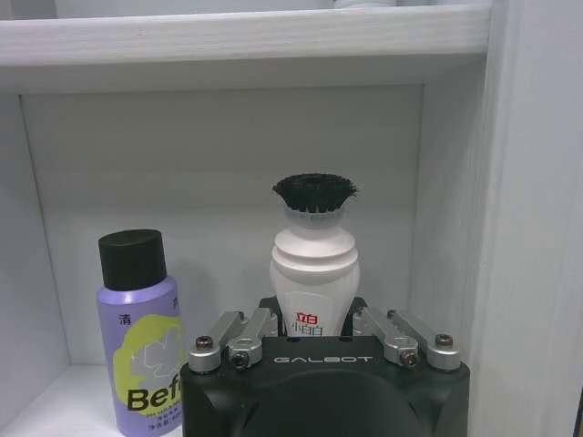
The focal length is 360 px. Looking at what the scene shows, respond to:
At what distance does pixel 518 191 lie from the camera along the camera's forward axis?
5.05 inches

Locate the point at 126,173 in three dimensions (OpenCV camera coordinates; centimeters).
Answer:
(-11.7, -3.4, 24.8)

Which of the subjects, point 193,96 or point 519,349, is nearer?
point 519,349

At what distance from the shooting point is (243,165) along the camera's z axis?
24.3 centimetres

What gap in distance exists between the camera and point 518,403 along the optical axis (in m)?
0.146

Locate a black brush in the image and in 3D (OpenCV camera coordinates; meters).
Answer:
(315, 193), at (0.010, -0.013, 0.159)

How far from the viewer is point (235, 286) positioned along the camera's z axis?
0.867ft

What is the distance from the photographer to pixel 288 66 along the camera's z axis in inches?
6.30

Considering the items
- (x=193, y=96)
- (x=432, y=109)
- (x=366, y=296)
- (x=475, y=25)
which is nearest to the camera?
(x=475, y=25)

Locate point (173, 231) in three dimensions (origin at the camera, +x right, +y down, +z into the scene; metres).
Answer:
(-0.087, 0.007, 0.257)

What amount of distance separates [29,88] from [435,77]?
233mm

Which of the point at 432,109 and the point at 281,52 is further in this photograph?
the point at 432,109

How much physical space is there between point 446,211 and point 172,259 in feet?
0.617

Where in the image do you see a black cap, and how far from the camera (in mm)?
[133, 260], 195 mm

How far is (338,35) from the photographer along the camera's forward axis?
0.453ft

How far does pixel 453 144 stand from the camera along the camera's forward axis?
0.172 meters

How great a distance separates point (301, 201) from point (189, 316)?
159mm

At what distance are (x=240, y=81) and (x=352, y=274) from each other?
0.121 meters

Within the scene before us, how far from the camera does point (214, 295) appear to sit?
0.267m
